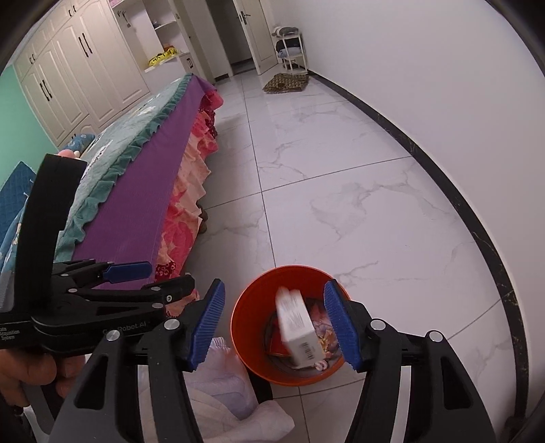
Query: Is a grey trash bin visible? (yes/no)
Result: No.
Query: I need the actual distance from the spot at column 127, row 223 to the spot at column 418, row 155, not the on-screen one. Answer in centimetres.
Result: ~114.1 centimetres.
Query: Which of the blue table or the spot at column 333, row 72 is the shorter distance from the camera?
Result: Not in this picture.
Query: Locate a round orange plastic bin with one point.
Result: column 245, row 327
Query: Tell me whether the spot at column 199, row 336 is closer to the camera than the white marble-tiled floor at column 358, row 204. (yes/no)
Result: Yes.
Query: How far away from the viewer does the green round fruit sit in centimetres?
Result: No green round fruit in view.
